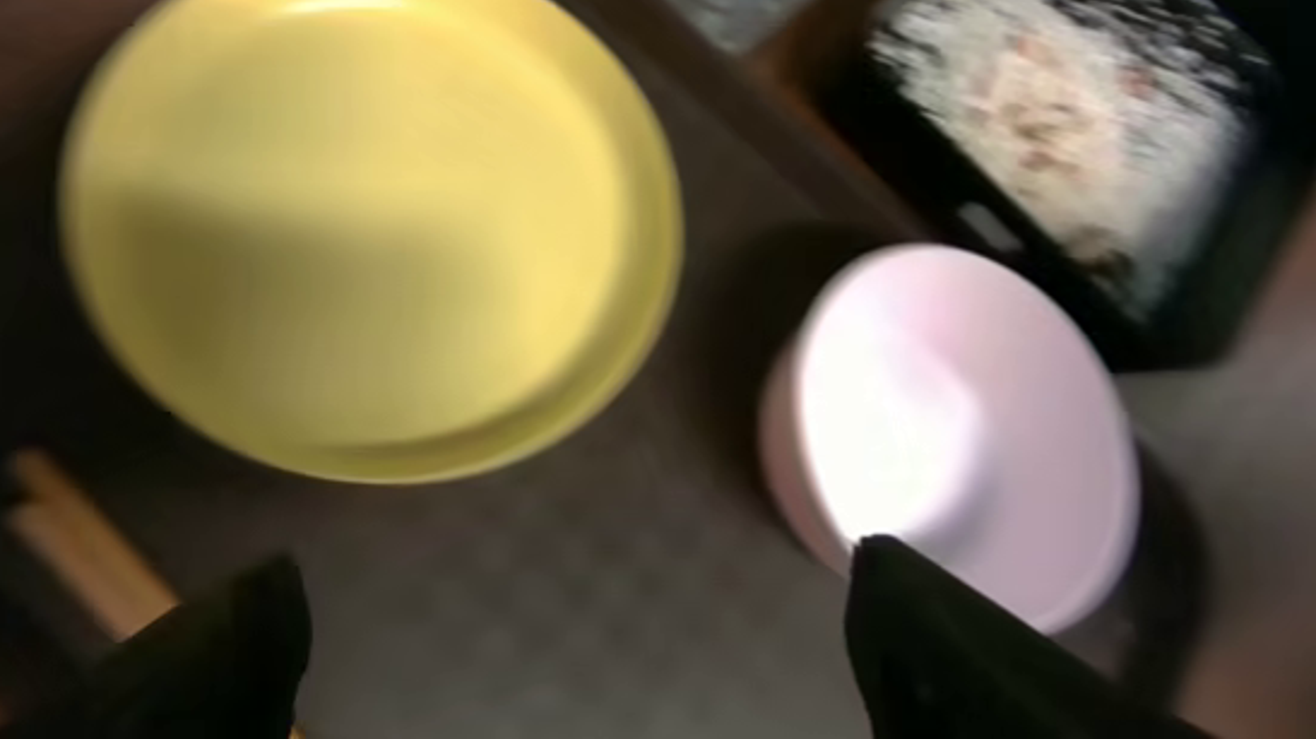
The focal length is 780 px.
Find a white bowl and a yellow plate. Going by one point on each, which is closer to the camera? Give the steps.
White bowl: at (949, 441), depth ≈ 28.9 cm
Yellow plate: at (371, 188), depth ≈ 26.2 cm
Depths: 26.2 < 28.9
Closer to the camera: yellow plate
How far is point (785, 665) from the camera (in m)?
0.251
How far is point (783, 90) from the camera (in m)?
0.326
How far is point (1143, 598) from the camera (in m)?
0.293
